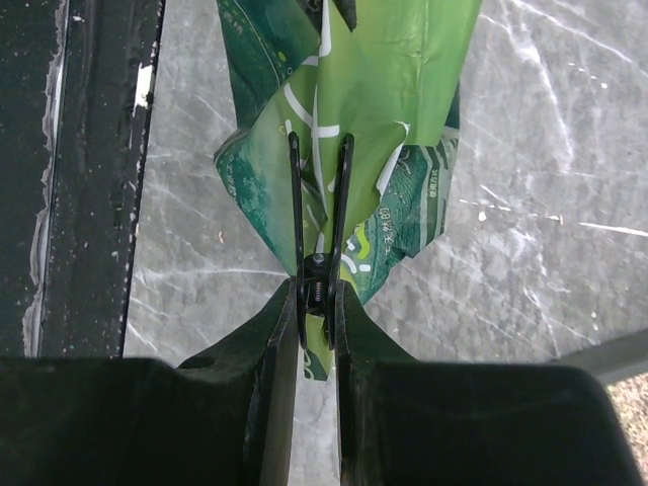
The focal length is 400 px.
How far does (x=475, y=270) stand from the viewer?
306mm

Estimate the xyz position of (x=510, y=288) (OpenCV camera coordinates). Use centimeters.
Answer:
(13.9, 3.7, 30.8)

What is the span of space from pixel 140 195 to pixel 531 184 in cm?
29.3

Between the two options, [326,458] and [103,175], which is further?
[326,458]

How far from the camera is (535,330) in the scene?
12.31 inches

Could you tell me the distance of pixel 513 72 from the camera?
28.6 centimetres

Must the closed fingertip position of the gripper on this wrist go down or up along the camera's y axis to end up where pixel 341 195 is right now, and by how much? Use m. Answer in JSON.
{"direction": "up", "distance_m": 0.033}

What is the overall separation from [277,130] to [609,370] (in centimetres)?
26.1

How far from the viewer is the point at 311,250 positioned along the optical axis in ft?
0.478

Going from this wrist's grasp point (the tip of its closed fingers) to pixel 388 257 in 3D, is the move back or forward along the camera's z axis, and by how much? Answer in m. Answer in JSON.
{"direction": "forward", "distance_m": 0.055}

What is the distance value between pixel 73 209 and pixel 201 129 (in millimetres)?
114

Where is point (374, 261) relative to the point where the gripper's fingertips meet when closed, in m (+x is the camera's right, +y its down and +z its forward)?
(0.026, -0.008, 0.047)

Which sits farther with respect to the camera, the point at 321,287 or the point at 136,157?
the point at 136,157

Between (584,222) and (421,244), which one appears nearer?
(421,244)

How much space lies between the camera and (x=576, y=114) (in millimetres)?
291

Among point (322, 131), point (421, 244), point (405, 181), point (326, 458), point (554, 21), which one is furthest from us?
point (326, 458)

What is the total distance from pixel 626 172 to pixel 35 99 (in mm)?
437

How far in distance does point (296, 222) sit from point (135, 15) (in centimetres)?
24.0

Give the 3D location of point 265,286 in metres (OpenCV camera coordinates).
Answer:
(-0.051, 0.035, 0.306)

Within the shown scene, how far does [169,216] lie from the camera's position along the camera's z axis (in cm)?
29.8

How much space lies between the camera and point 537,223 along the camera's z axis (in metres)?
0.301

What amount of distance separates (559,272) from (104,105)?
0.363m

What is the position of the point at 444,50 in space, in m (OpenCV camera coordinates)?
(0.048, -0.081, 0.167)

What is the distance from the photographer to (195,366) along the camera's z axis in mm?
72

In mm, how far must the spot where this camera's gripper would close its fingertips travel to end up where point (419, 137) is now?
82

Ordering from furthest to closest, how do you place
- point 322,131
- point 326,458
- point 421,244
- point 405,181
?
1. point 326,458
2. point 421,244
3. point 405,181
4. point 322,131

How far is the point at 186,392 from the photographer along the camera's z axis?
4.2 centimetres
